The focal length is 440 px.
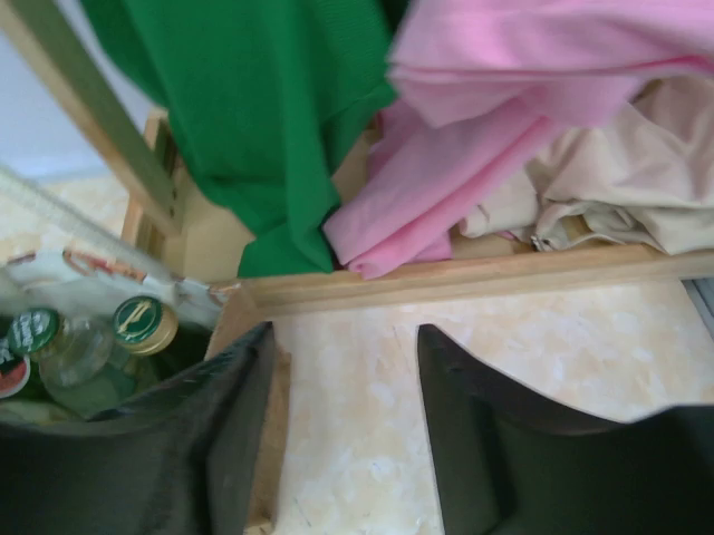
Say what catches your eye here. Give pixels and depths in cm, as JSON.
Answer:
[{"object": "gold-capped bottle", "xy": [146, 323], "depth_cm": 20.4}]

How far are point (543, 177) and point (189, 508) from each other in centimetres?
40.5

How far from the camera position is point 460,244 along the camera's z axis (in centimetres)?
39.8

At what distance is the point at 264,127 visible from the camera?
12.42 inches

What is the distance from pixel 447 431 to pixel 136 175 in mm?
356

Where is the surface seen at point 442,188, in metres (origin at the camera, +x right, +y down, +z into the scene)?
(0.046, -0.044, 0.233)

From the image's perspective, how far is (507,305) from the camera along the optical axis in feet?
1.309

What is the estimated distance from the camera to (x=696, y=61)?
93 mm

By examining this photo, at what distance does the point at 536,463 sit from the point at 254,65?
0.837 feet

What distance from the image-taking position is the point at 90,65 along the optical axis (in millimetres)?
307

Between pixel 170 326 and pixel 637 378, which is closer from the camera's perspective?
pixel 170 326

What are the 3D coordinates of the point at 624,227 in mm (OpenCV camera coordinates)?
(234, -38, 380)

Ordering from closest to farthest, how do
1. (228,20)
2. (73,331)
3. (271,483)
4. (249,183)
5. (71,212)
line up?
1. (71,212)
2. (228,20)
3. (73,331)
4. (271,483)
5. (249,183)

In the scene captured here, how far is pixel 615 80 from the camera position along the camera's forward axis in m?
0.118

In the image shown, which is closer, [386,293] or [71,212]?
[71,212]

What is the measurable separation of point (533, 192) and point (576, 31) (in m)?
0.327

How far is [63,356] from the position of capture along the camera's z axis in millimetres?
238

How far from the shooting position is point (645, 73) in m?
0.105
